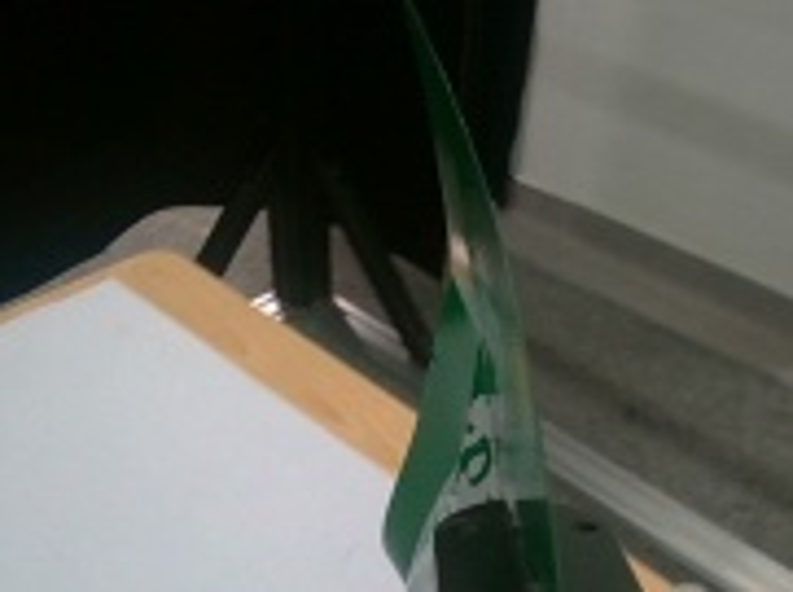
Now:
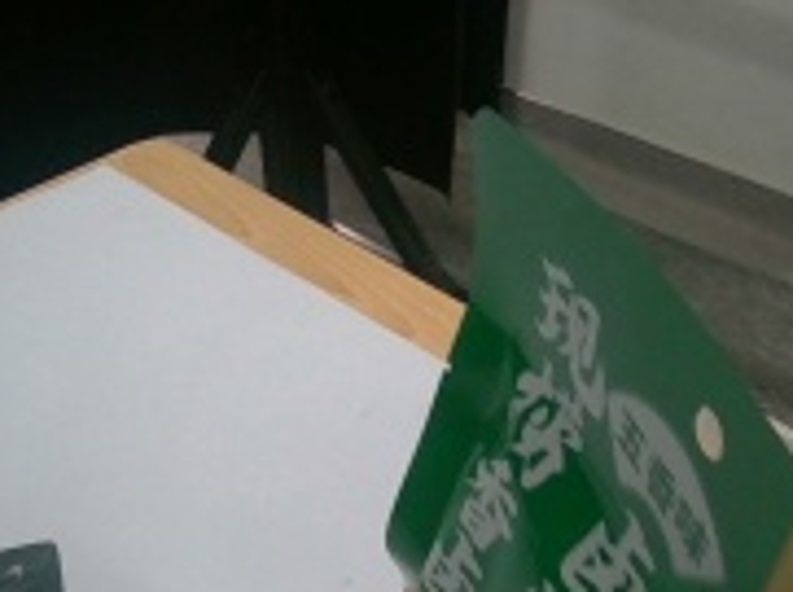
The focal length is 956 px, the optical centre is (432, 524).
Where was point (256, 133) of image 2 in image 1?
[265, 209]
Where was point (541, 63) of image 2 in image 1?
[543, 151]
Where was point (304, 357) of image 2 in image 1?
[292, 490]
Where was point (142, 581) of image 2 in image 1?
out of view
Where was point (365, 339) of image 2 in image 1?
[353, 474]
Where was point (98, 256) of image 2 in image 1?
[99, 375]
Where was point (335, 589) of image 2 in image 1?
out of view
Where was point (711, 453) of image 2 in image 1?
moved
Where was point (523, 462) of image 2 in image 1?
moved
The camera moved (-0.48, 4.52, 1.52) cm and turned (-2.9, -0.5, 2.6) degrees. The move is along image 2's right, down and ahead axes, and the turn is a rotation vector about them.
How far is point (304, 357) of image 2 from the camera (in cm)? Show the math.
In image 1: (292, 490)
Lens distortion: small
Without the rotation = (292, 490) rotated by (2.9, 0.5, -2.6) degrees = (298, 448)
Disparity in y = 448 - 357 = 91 px
Pixels from centre = 448 - 524 = -76 px
Depth = (focal length × move down - pixels from centre × move ahead) / disparity = (956 × 4.52 - (-76) × 1.52) / 91 = (4321.12 - (-115.52)) / 91 = 4436.64 / 91 = 48.8 cm
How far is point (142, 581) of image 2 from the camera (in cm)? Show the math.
In image 1: out of view, so can't triangulate
Estimated depth ≈ 39.6 cm
